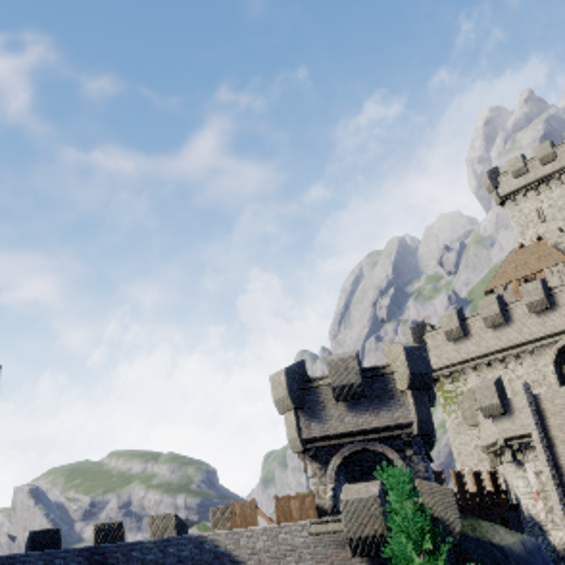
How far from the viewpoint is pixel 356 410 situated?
27.3 meters

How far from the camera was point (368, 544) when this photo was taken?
21.1 m

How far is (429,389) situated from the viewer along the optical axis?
2732cm

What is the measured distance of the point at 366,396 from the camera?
2731cm

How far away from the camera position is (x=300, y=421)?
27.7 m

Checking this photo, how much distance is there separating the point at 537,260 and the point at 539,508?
77.4ft

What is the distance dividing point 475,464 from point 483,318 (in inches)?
382

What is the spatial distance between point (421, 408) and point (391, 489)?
926 cm

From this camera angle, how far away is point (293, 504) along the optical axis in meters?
26.4

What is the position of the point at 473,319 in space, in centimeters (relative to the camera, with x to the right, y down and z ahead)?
(1288, 244, 4459)

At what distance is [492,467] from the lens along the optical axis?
40268mm

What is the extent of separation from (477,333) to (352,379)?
19.9 m

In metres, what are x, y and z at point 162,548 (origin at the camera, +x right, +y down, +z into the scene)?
(-4.64, 9.88, 23.14)

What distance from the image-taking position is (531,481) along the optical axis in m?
36.5

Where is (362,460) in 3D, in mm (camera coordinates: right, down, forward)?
(3621, 8512, 30922)

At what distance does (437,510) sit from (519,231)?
39.1 m

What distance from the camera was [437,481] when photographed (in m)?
34.9

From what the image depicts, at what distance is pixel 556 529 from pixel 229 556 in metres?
21.2
